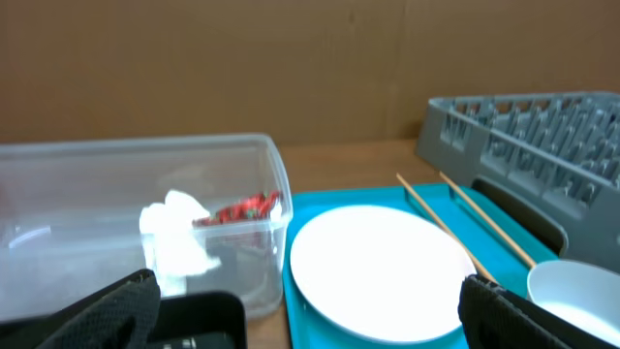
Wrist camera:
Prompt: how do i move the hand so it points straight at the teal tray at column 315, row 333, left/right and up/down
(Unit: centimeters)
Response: Right by 0.4 cm; down by 16.8 cm.

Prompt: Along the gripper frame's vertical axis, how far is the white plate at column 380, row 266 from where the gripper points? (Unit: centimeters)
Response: Down by 16.3 cm.

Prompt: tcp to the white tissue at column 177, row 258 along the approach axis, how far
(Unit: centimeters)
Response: 11.6 cm.

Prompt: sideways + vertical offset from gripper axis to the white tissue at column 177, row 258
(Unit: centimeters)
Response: Left by 10.1 cm; down by 8.9 cm.

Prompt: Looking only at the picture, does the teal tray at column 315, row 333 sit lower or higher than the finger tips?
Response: Lower.

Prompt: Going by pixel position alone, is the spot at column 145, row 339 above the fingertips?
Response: No.

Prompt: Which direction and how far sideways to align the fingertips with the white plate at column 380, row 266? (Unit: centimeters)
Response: Right by 7.4 cm.

